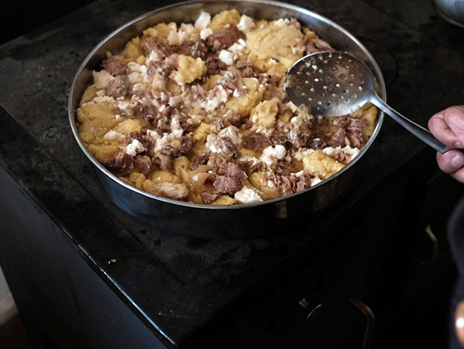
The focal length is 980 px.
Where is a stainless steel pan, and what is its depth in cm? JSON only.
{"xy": [219, 213], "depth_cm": 96.2}
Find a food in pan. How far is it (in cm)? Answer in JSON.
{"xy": [214, 112], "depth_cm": 112.3}
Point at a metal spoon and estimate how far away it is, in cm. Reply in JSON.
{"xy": [343, 90], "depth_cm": 110.1}
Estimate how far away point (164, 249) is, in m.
1.009
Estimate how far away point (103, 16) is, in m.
1.282
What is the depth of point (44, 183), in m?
1.065
